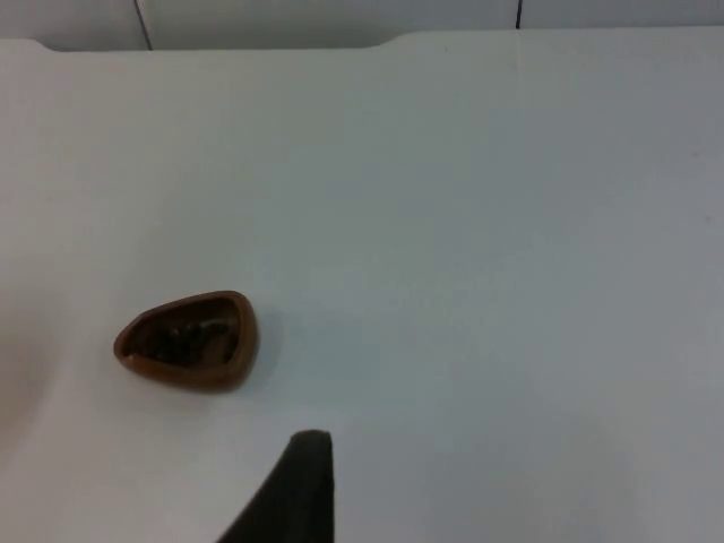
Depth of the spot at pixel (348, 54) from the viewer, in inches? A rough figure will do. 28 in from the camera.
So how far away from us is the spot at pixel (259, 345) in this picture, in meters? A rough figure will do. 0.48 m, roughly.
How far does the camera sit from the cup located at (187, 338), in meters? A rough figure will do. Approximately 0.48 m.
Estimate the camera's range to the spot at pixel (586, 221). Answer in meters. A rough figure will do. Looks like 0.54 m.
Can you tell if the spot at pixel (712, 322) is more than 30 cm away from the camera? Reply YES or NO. YES
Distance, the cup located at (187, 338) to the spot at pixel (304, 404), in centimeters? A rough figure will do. My estimate is 10 cm.
